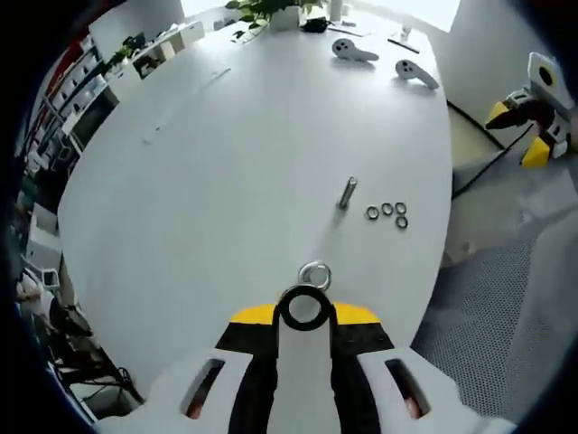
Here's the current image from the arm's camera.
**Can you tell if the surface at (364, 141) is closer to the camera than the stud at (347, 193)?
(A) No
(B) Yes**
A

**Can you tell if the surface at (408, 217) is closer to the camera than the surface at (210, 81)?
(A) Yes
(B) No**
A

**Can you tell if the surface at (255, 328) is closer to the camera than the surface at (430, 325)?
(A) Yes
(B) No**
A

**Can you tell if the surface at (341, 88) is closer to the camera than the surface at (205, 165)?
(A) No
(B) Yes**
A

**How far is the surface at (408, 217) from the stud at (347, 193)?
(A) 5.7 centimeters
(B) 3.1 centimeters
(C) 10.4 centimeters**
C

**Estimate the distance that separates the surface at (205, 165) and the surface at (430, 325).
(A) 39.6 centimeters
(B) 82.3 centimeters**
A

